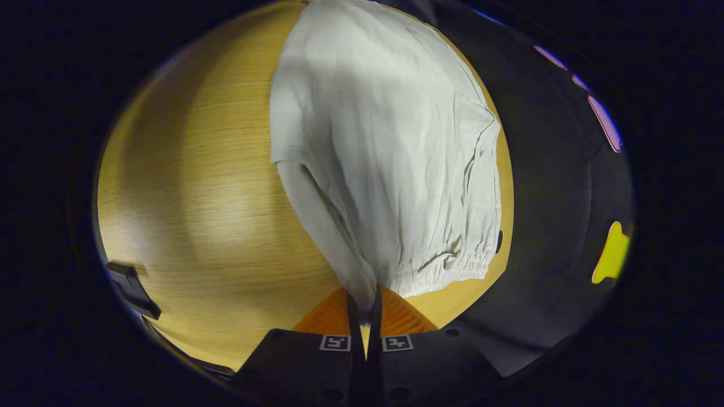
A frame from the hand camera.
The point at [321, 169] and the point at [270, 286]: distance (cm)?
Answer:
10.0
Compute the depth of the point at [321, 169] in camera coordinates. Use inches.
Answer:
4.5
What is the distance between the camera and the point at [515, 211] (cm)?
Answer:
37.1
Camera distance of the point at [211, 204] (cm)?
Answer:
8.4
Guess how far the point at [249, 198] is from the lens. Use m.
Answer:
0.097
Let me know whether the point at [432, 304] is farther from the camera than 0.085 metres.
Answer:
Yep
